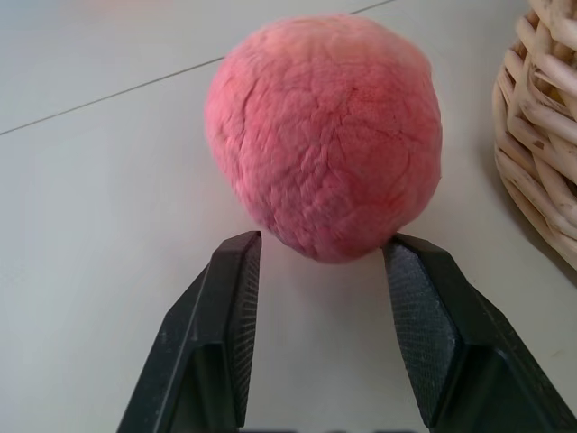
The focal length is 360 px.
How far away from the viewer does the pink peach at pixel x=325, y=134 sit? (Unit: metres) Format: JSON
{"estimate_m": 0.076}
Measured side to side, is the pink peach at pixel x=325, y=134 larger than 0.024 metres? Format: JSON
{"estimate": true}
